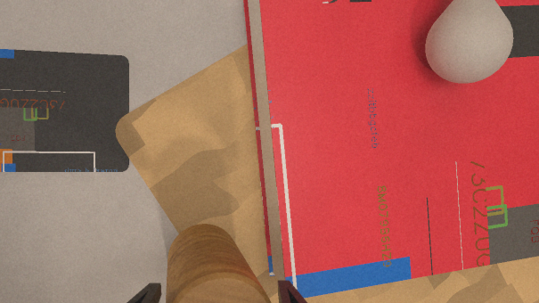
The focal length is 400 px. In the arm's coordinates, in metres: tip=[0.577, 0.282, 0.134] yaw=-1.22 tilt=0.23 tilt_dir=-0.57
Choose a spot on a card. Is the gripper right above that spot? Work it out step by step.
Card: at (45, 110)
Going straight down, the gripper lands at: (203, 237)
Offset right in the image: about -0.069 m
Offset up in the image: about 0.061 m
Image right, in the arm's axes = (cos(yaw), sin(yaw)) = (cos(-1.22), sin(-1.22)) = (0.344, -0.939)
Image up, in the arm's axes = (-sin(yaw), cos(yaw)) = (0.939, 0.344)
Move = offset right * image right + offset up * image up = -0.069 * (0.344, -0.939) + 0.061 * (0.939, 0.344) = (0.034, 0.086) m
New position = tip + move = (0.577, 0.282) + (0.034, 0.086) = (0.611, 0.368) m
Distance to move = sqrt(0.034^2 + 0.086^2) = 0.092 m
Lined up (within 0.02 m)? 0.092 >= 0.02, so no
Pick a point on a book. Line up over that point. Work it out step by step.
Book: at (388, 144)
Going straight down, the gripper lands at: (203, 237)
Offset right in the image: about 0.080 m
Offset up in the image: about 0.044 m
Image right, in the arm's axes = (cos(yaw), sin(yaw)) = (cos(-1.22), sin(-1.22)) = (0.344, -0.939)
Image up, in the arm's axes = (-sin(yaw), cos(yaw)) = (0.939, 0.344)
Move = offset right * image right + offset up * image up = 0.080 * (0.344, -0.939) + 0.044 * (0.939, 0.344) = (0.069, -0.060) m
New position = tip + move = (0.577, 0.282) + (0.069, -0.060) = (0.646, 0.222) m
Distance to move = sqrt(0.069^2 + (-0.060)^2) = 0.091 m
Lined up before the move (within 0.02 m)? 0.091 >= 0.02, so no
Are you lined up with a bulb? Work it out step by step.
Bulb: at (469, 41)
Going straight down, the gripper lands at: (203, 237)
Offset right in the image: about 0.096 m
Offset up in the image: about 0.083 m
Image right, in the arm's axes = (cos(yaw), sin(yaw)) = (cos(-1.22), sin(-1.22)) = (0.344, -0.939)
Image up, in the arm's axes = (-sin(yaw), cos(yaw)) = (0.939, 0.344)
Move = offset right * image right + offset up * image up = 0.096 * (0.344, -0.939) + 0.083 * (0.939, 0.344) = (0.111, -0.062) m
New position = tip + move = (0.577, 0.282) + (0.111, -0.062) = (0.688, 0.220) m
Distance to move = sqrt(0.111^2 + (-0.062)^2) = 0.127 m
Lined up (within 0.02 m)? 0.127 >= 0.02, so no
